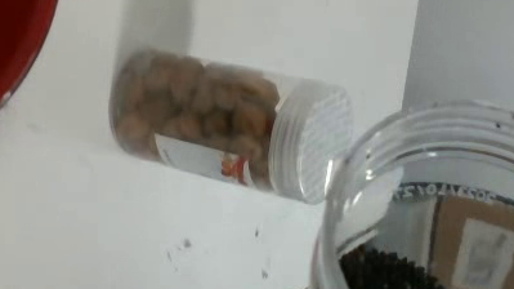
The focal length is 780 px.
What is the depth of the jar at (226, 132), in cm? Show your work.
Physical span ≈ 6.1 cm
Edges: (215, 178), (243, 67)
Span in the image = √((243 - 215)² + (178 - 67)²) = 114 px
Distance from the camera = focal length · physical span / span in the image = 780 · 6.1 / 114 = 41.7 cm
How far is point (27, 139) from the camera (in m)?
0.383
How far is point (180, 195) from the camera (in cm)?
51.2
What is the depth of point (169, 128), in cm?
41.5
